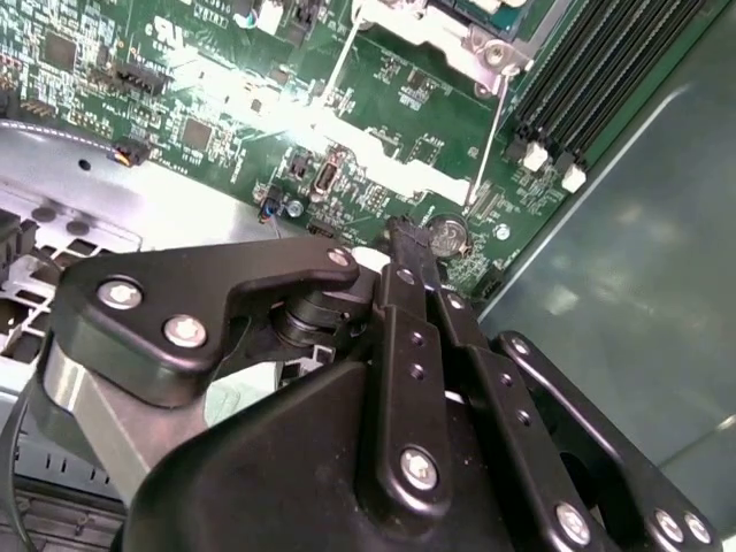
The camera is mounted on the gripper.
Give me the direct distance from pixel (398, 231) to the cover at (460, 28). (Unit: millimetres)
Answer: ~82 mm.
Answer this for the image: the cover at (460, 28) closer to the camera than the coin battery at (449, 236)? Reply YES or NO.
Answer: YES.
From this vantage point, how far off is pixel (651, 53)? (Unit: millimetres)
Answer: ~175 mm.
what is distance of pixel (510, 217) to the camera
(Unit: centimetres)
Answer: ~22.0 cm.
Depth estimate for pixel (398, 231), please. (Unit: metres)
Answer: ~0.154 m.
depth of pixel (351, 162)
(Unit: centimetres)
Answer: ~20.5 cm.
